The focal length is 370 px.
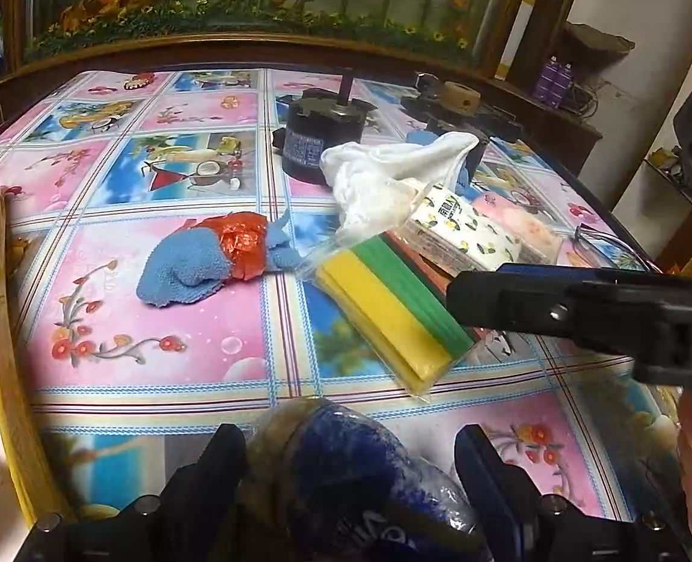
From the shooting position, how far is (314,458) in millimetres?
92

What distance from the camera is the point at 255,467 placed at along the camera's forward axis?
0.099 m

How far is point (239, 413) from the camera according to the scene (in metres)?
0.141

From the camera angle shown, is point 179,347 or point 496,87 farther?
point 496,87

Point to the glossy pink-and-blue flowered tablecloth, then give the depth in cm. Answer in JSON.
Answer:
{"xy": [160, 317], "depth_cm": 16.7}

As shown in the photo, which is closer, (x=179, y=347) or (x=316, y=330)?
(x=179, y=347)

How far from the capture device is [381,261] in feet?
0.627

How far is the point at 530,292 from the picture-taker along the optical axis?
0.106m

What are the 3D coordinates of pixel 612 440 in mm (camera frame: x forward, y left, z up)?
(162, -159, -88)

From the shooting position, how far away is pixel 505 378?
181 millimetres

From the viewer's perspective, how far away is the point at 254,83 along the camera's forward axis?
48.4cm

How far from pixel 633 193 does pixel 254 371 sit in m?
1.485

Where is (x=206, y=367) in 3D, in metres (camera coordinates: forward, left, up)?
(0.153, 0.062, -0.037)

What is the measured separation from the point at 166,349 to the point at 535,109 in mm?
1576

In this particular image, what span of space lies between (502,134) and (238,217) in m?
0.489

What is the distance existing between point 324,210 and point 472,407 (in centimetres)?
16.3

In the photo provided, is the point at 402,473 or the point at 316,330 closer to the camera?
the point at 402,473

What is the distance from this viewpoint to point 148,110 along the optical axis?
1.201 feet
